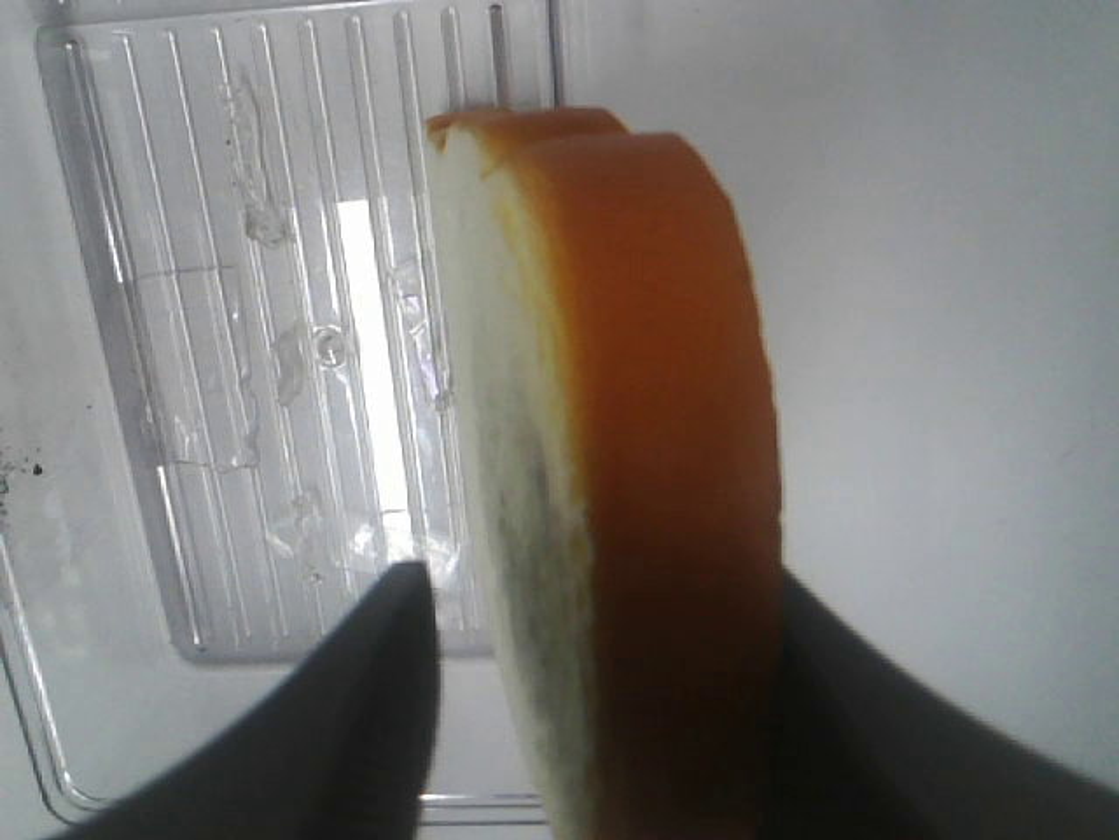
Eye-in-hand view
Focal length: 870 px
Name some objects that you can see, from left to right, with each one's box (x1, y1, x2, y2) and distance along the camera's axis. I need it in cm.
- clear plastic tray: [0, 0, 560, 824]; 21.3 cm
- clear plastic tray: [0, 0, 1119, 822]; 20.5 cm

